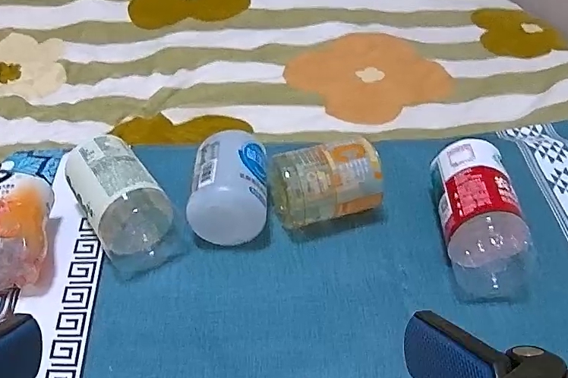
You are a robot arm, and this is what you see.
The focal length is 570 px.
An instruction says 'move ___ from the pale green-label cup at (124, 203) to reach the yellow-label cup at (329, 184)' in the camera's view. Which word would make it wrong, right or left?
(A) left
(B) right
A
Someone behind the camera is looking at the yellow-label cup at (329, 184). Which way should they turn their head to see the grey-blue cup at (227, 187), left or right?
(A) right
(B) left
B
